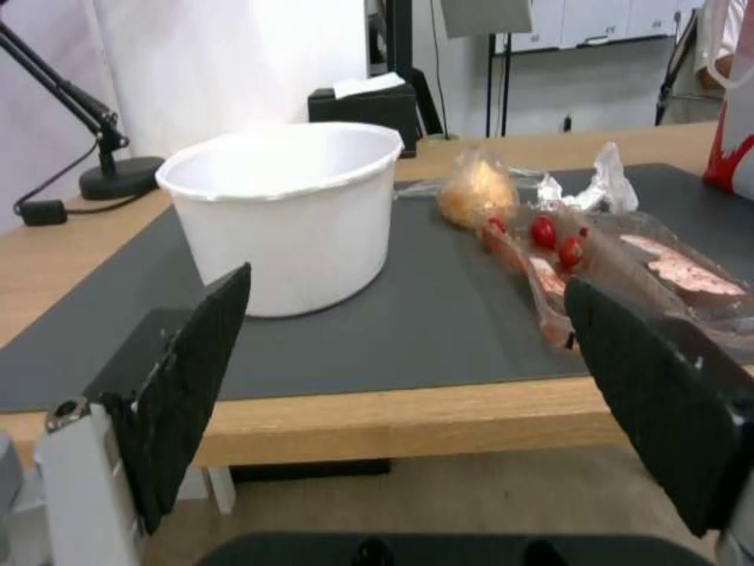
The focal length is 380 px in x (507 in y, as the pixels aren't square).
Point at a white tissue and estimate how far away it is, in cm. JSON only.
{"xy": [346, 87], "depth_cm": 70.3}
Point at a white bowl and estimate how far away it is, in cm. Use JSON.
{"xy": [291, 199], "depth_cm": 28.7}
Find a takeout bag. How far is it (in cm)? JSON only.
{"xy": [729, 171], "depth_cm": 50.0}
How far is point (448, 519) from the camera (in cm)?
106.9
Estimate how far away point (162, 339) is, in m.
0.084
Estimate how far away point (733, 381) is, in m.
0.072
